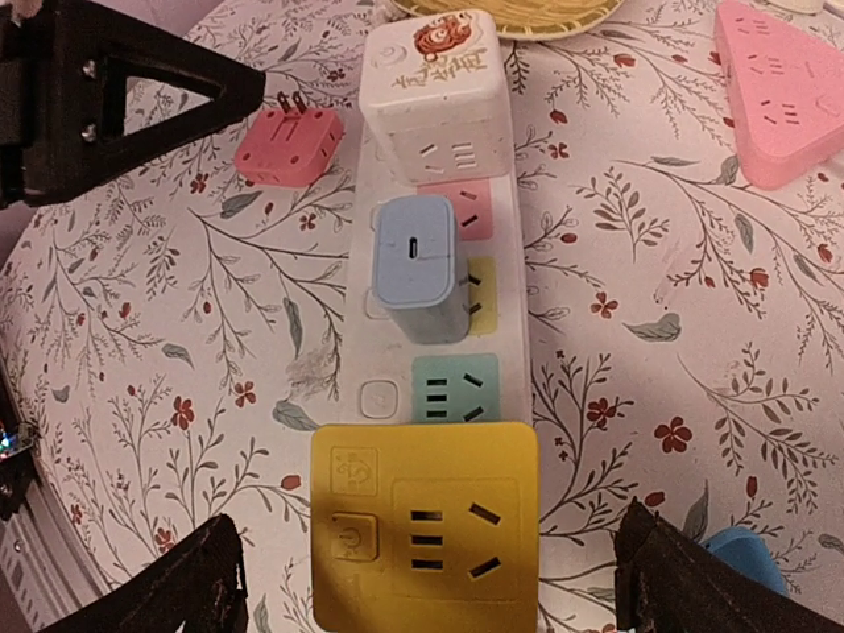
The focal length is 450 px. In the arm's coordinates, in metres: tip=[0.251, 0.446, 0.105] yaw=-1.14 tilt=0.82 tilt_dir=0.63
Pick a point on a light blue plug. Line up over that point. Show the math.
Light blue plug: pixel (420, 271)
Spot straight below the gripper: (435, 539)
Gap right in the image ≈ -0.007 m
Gap up in the image ≈ 0.080 m
Image right, in the arm's axes = (cos(yaw), sin(yaw)) = (cos(-1.14), sin(-1.14)) = (0.418, -0.909)
Image up, in the arm's axes = (-sin(yaw), cos(yaw)) = (0.909, 0.418)
Move = gap right × image right + gap up × image up = -0.007 × (0.418, -0.909) + 0.080 × (0.909, 0.418) = (0.070, 0.040) m
Target = tip + move = (0.251, 0.446) + (0.070, 0.040) = (0.321, 0.486) m
Length of the move = √(0.070² + 0.040²) = 0.081 m
Lined up before the move (within 0.02 m)? 0.081 ≥ 0.02, so no
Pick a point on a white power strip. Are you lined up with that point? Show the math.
White power strip: pixel (379, 356)
Spot straight below the gripper: (435, 539)
Gap right in the image ≈ -0.034 m
Gap up in the image ≈ 0.065 m
Image right, in the arm's axes = (cos(yaw), sin(yaw)) = (cos(-1.14), sin(-1.14)) = (0.418, -0.909)
Image up, in the arm's axes = (-sin(yaw), cos(yaw)) = (0.909, 0.418)
Move = gap right × image right + gap up × image up = -0.034 × (0.418, -0.909) + 0.065 × (0.909, 0.418) = (0.045, 0.058) m
Target = tip + move = (0.251, 0.446) + (0.045, 0.058) = (0.296, 0.504) m
Length of the move = √(0.045² + 0.058²) = 0.073 m
Lined up (within 0.02 m)? 0.073 ≥ 0.02, so no
